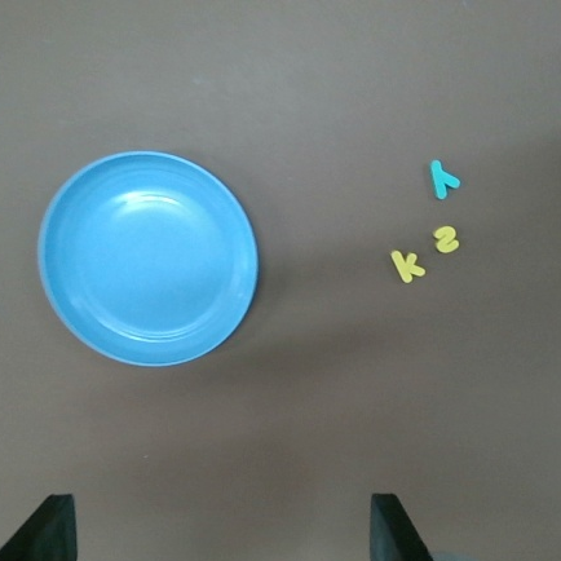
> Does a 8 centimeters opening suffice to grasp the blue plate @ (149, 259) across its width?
Nope
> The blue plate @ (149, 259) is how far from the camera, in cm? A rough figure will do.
47
